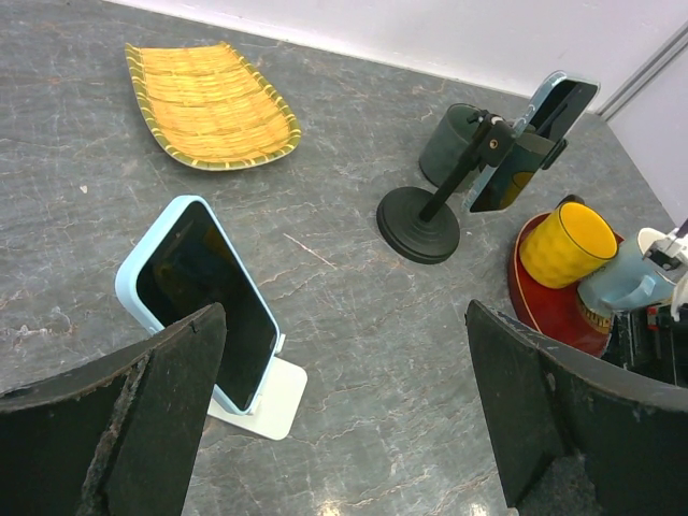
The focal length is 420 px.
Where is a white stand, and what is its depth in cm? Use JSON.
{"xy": [273, 414], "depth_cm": 35.3}
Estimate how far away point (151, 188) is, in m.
0.435
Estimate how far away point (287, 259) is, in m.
0.448
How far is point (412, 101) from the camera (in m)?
0.690
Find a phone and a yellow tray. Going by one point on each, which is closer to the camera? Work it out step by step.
Phone: at (562, 97), depth: about 35.0 cm
Yellow tray: at (211, 110), depth: about 51.2 cm
Comparison: 35.0 < 51.2
Closer to the camera: phone
